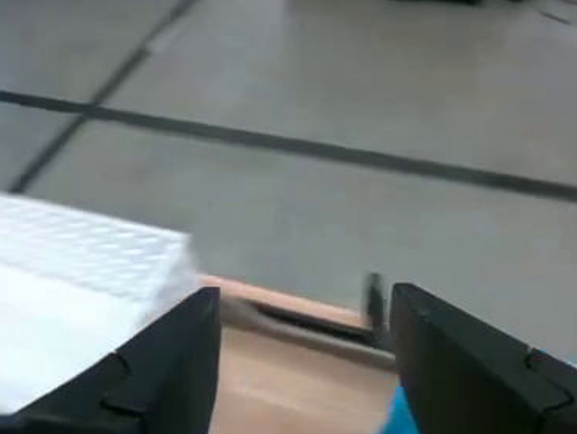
Input: What's the distance to pixel x=372, y=262 from the camera position?
Output: Roughly 5.0 feet.
Input: How much distance separates the camera from pixel x=354, y=39?
Output: That's 7.6 feet.
Input: how far is it pixel x=227, y=58 to pixel x=205, y=69
Output: Somewhere around 0.4 feet.
